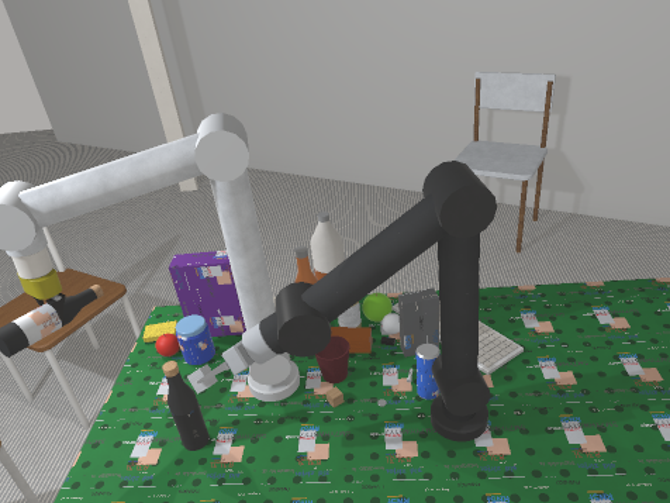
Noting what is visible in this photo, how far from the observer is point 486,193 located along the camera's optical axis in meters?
0.89

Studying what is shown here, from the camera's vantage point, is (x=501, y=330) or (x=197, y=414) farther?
(x=501, y=330)

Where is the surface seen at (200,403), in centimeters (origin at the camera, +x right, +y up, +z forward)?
(-33.1, -37.4, 136.0)

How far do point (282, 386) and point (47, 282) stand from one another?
56.3 cm

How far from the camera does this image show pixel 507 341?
141.5 cm

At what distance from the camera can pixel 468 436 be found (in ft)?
3.84

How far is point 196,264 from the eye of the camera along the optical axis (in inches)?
57.45

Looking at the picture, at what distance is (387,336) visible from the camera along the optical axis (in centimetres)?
150.7

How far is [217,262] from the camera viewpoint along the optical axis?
1.45m

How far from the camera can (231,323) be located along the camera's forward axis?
1.55 m

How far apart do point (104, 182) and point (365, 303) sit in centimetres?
76.4

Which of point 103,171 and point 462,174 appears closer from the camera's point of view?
point 462,174

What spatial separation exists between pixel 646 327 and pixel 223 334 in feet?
3.70

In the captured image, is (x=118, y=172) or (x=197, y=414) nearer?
(x=118, y=172)

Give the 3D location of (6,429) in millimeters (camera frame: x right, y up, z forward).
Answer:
(-1396, -754, 2339)

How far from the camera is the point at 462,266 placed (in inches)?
38.54

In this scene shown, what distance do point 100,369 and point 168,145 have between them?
1906 millimetres

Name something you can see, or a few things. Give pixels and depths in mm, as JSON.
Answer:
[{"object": "box", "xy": [418, 320], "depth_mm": 1374}, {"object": "jar", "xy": [194, 340], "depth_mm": 1434}, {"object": "bottle", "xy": [41, 323], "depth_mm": 1143}]
